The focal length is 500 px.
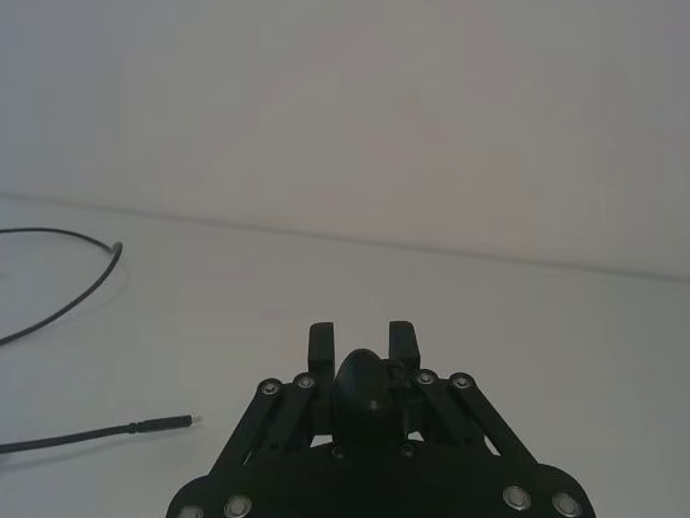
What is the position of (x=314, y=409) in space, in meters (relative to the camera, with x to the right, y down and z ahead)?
(-0.009, 0.043, 0.143)

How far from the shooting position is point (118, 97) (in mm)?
607

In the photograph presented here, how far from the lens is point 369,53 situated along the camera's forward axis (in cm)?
52.8

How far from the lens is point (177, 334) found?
0.413 m

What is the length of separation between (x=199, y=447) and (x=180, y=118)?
42.7 cm

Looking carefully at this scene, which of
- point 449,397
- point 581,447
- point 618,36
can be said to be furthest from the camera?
point 618,36

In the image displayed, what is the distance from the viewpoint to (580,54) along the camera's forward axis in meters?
0.489

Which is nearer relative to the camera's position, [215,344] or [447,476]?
[447,476]

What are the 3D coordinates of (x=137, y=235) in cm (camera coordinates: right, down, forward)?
(-24.3, -2.8, 57.7)

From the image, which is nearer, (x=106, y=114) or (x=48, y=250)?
(x=48, y=250)

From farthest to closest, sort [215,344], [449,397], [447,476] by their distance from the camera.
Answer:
[215,344], [449,397], [447,476]

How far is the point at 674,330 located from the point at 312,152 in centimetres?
41.4

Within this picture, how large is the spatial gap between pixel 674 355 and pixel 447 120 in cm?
31.3

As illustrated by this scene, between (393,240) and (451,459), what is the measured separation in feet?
1.612

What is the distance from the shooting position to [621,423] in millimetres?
350

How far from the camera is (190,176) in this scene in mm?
645

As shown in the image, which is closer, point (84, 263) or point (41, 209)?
point (84, 263)

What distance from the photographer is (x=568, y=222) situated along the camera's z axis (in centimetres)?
57.4

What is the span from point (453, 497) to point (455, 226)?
0.521 m

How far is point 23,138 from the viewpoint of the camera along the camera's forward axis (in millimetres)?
661

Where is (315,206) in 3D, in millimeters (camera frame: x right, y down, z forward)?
(-38, -67, 631)

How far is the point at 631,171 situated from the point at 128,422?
53.8cm

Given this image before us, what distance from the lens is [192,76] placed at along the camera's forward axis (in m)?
0.577
